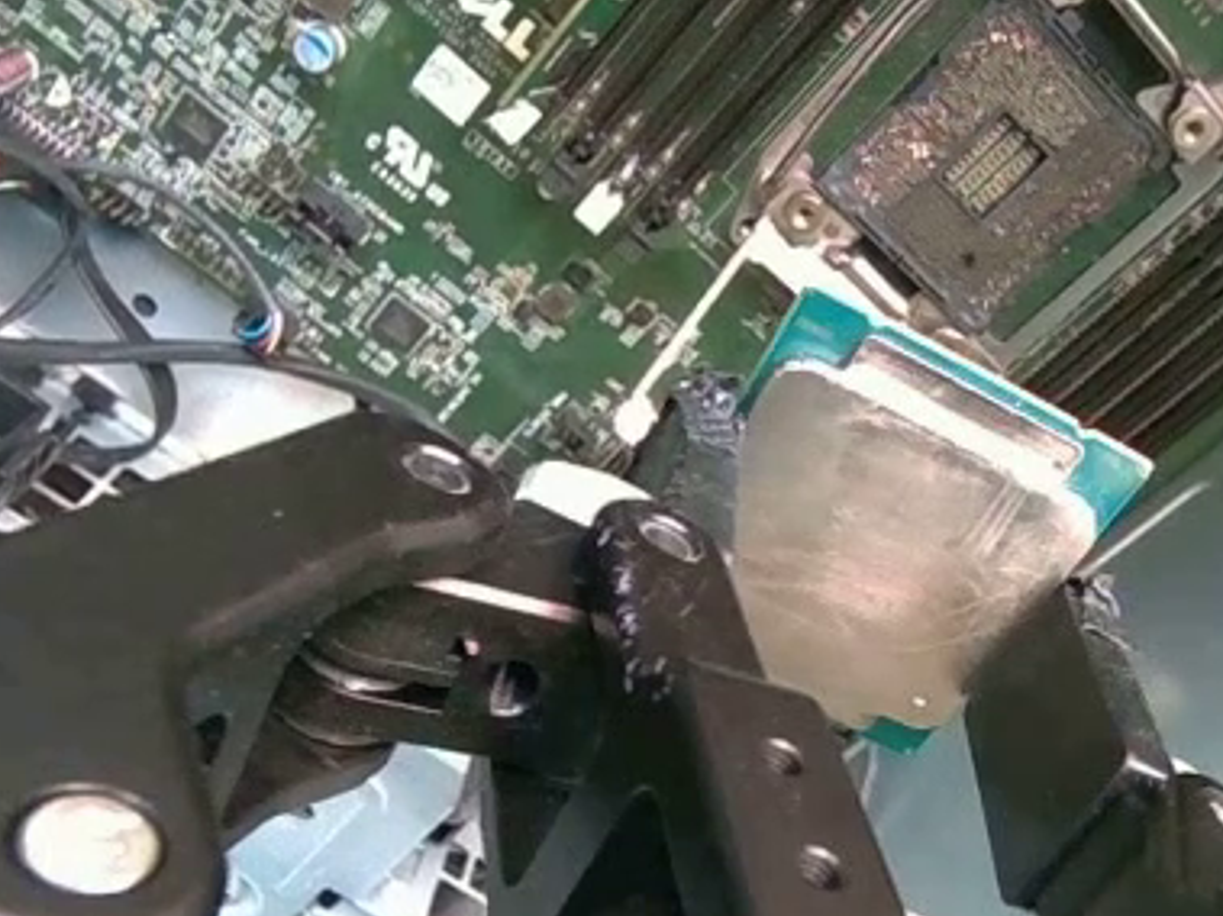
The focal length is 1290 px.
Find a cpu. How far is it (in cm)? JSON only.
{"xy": [901, 520], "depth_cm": 14.1}
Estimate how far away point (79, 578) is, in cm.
7.5
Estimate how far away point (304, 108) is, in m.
0.27
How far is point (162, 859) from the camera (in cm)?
6.2
